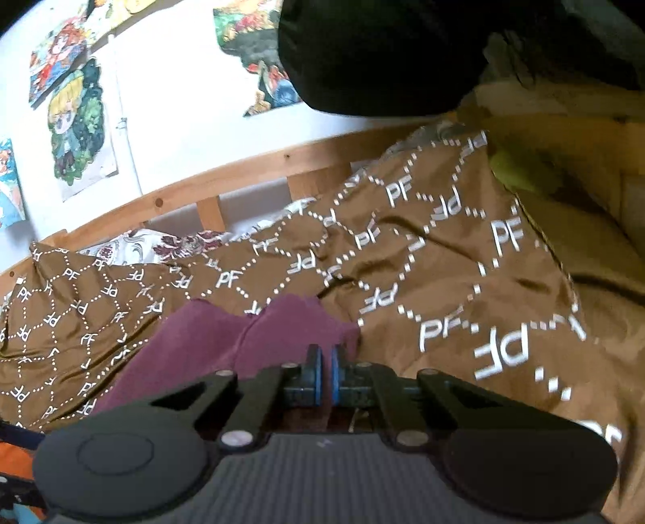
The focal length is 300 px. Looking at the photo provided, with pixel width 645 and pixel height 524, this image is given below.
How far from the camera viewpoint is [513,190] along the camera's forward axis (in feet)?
0.749

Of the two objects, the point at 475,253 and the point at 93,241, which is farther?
the point at 93,241

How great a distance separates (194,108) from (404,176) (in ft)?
1.610

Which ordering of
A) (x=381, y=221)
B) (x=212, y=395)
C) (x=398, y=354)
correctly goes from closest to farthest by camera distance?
1. (x=212, y=395)
2. (x=398, y=354)
3. (x=381, y=221)

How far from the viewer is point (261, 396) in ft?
0.236

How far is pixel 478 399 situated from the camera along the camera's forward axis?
0.233 ft

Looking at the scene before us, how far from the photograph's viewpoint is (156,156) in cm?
55.7

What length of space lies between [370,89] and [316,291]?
0.709 ft

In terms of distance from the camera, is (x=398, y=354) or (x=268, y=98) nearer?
(x=398, y=354)

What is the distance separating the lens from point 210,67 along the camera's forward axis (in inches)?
18.83

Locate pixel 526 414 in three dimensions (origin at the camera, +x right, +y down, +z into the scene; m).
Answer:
(0.051, 0.034, 0.058)

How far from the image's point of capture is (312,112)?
0.526 metres

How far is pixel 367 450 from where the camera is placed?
0.174 feet

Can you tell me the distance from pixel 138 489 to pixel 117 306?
50.3cm

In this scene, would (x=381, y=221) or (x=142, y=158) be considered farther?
(x=142, y=158)

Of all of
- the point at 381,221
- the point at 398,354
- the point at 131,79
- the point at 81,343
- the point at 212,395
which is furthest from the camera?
the point at 131,79

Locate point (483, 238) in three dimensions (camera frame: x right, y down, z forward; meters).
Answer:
(0.125, -0.033, 0.213)

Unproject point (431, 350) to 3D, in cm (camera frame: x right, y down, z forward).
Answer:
(6.3, 4.2, 16.9)

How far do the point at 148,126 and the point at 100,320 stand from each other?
438 millimetres

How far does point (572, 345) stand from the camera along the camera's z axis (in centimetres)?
10.0

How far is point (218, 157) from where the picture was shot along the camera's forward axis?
1.846 ft

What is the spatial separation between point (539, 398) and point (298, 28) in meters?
0.358

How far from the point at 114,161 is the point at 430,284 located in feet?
2.433
